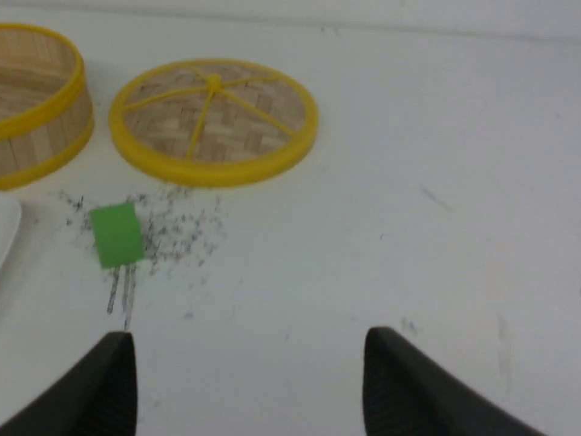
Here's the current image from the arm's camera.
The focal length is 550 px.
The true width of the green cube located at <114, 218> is 3.5 cm.
